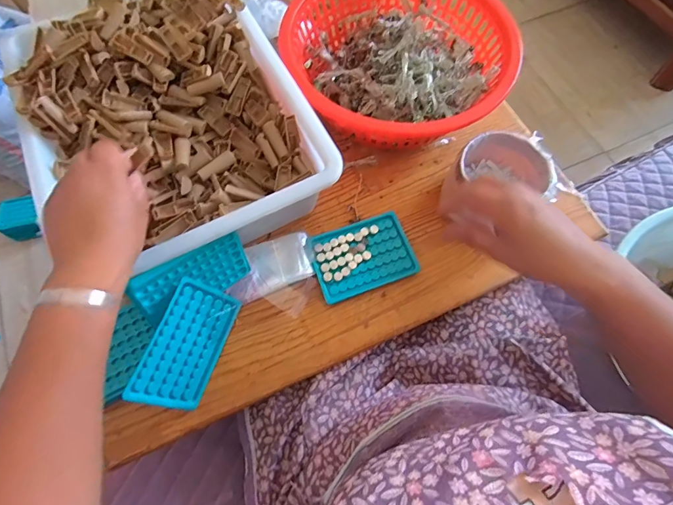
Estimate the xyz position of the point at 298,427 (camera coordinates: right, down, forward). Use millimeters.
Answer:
(-46, 207, 480)

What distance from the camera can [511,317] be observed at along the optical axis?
20.65 inches

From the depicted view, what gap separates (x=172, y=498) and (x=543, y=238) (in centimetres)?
55.0

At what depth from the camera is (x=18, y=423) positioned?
0.851 feet

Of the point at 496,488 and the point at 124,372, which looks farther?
the point at 124,372

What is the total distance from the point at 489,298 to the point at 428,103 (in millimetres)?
281

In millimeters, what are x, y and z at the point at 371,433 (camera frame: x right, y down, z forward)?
(35, 180, 404)

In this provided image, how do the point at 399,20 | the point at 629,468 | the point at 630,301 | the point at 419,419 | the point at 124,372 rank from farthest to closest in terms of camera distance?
the point at 399,20, the point at 124,372, the point at 419,419, the point at 630,301, the point at 629,468

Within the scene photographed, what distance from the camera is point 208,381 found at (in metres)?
0.480

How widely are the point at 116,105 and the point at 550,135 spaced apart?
1.308m

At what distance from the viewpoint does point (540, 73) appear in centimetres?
132.3

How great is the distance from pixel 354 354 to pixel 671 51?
1.500m

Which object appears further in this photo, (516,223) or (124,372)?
(124,372)

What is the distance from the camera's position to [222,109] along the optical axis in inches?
20.19

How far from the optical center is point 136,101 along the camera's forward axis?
49.6 cm

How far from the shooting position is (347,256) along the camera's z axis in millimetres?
518

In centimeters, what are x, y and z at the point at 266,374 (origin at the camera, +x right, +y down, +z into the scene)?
(-8.5, 14.7, 48.6)

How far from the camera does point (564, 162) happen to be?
52.03 inches

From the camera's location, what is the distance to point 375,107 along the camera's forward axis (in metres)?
0.545

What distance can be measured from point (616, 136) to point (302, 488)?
1400 millimetres

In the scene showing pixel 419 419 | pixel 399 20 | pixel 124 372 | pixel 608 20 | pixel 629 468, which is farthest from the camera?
pixel 608 20

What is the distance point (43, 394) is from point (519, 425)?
0.325 metres
